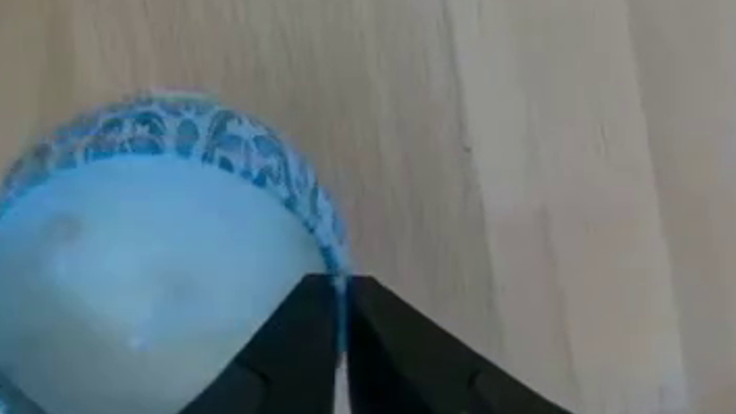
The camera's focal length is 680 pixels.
The camera is separated from pixel (614, 383) by 12.2 in.
Pixel (375, 244) lies at a distance from pixel (57, 296) of about 7.6 in.
The distance from the camera to pixel (57, 296) is 4.1 in.
Pixel (36, 67) has a depth from the camera of 5.1 in.
In the comparison between pixel (100, 28) and pixel (601, 36), the closer to the camera is pixel (100, 28).
Between pixel (375, 244) and pixel (304, 283), the one that lies farther from the camera is pixel (375, 244).
Going straight from pixel (601, 36) to pixel (304, 283) covers 9.1 in.
